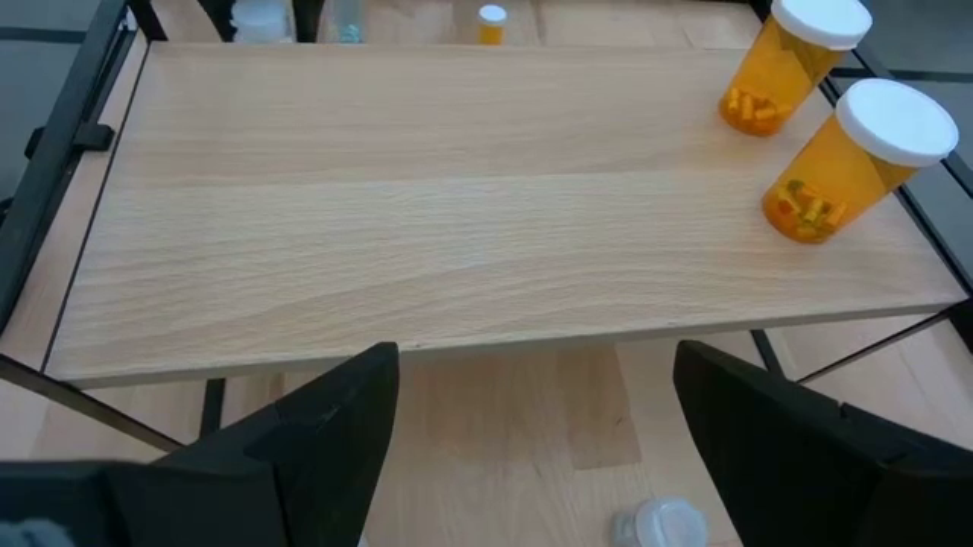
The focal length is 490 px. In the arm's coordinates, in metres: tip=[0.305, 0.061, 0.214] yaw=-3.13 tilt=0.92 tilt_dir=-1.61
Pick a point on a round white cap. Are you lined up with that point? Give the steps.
Round white cap: pixel (893, 120)
Where the gripper would land if lowered vertically: (477, 499)
Error right in the picture: about 0.149 m
Error up in the picture: about 0.111 m
Picture right, in the arm's axes = (cos(yaw), sin(yaw)) = (cos(-3.13), sin(-3.13)) = (-1.000, -0.012)
Picture up, in the arm's axes = (-sin(yaw), cos(yaw)) = (0.012, -1.000)
Move = error right * picture right + error up * picture up = 0.149 * (-1.000, -0.012) + 0.111 * (0.012, -1.000) = (-0.148, -0.113) m
Target = tip + move = (0.305, 0.061) + (-0.148, -0.113) = (0.157, -0.052) m
Distance to move = sqrt((-0.148)^2 + (-0.113)^2) = 0.186 m
Lined up (within 0.02 m)? 0.186 >= 0.02, so no
